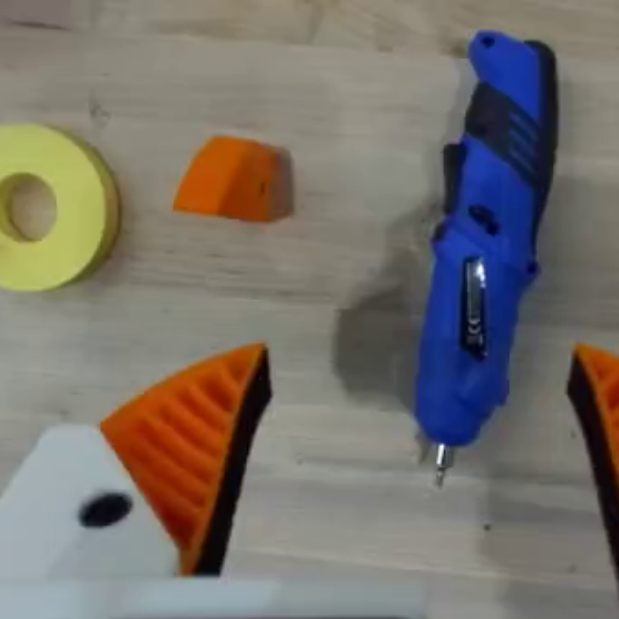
Give me the longest visible dimension of the screwdriver at (488, 256).
a) 8.7 inches
b) 31.7 inches
c) 16.6 inches
d) 60.7 inches
a
would the screwdriver at (488, 256) be more than 3.9 inches across
a) No
b) Yes
a
